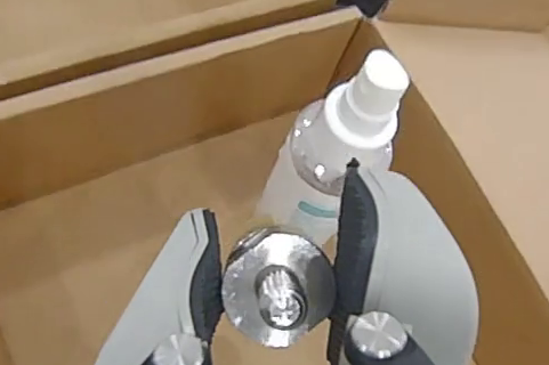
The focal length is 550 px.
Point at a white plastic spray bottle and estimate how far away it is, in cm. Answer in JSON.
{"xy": [355, 123], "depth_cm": 17.8}
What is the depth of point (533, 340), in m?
0.245
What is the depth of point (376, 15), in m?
0.269
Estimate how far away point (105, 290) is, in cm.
25.8
